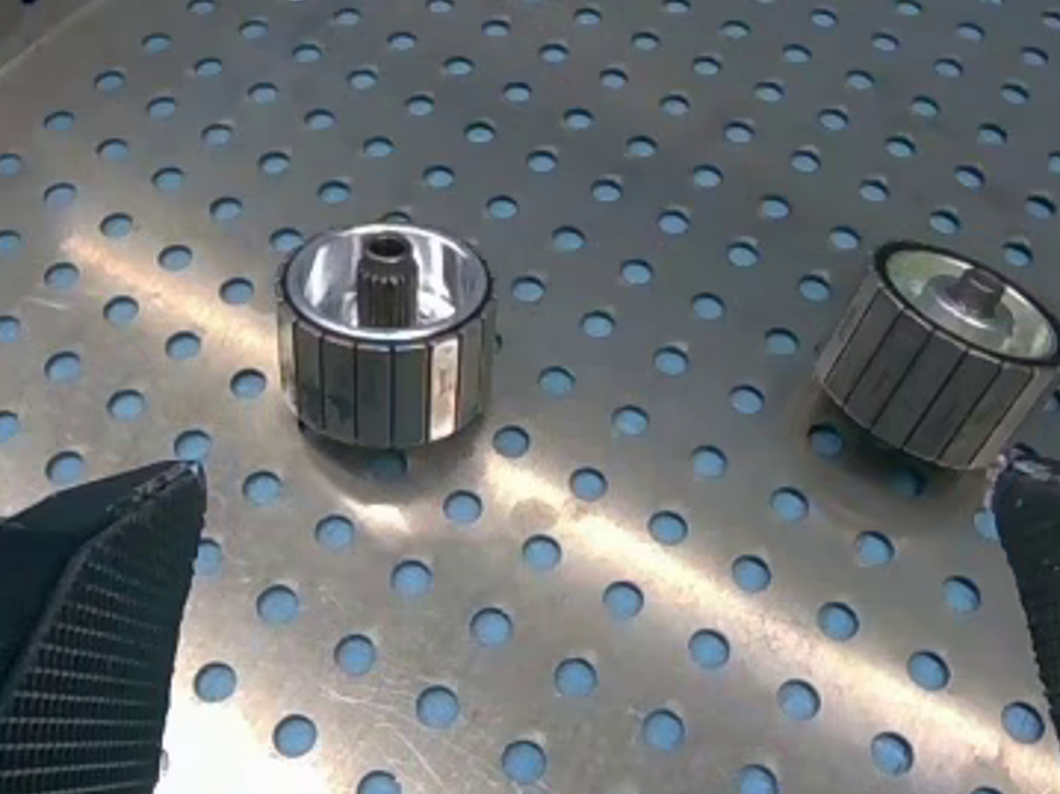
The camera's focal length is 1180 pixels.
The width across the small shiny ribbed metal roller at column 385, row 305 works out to 4 centimeters.
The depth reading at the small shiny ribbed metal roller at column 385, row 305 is 20 centimeters.
